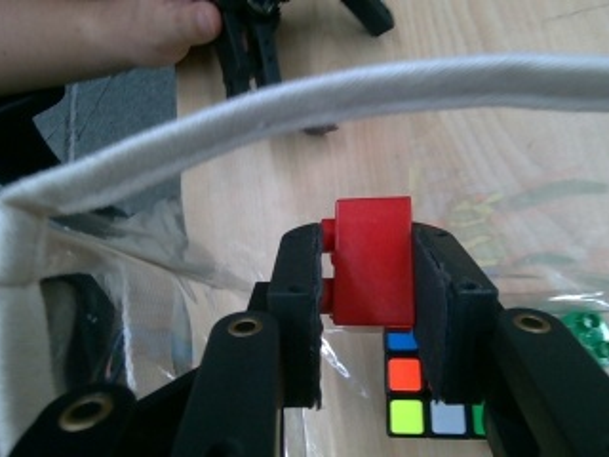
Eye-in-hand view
Between the red block @ [372, 261] and the colourful cube @ [413, 395], the object deeper in the scene is the colourful cube.
Relative to the camera, the spot at pixel [326, 208] sits at a depth of 285mm.
Going straight from the colourful cube @ [413, 395] to the spot at pixel [238, 189] covers 183mm.
The spot at pixel [417, 115] has a depth from the camera of 291mm.
The camera sees the spot at pixel [292, 99] at a depth of 91mm.
A string stretched from the spot at pixel [326, 208] to the red block @ [372, 261] would measure 190mm.
The camera sees the spot at pixel [457, 189] at a depth of 270mm.
In terms of distance to the camera, between the spot at pixel [261, 256] and the spot at pixel [518, 343] the larger belongs to the spot at pixel [261, 256].
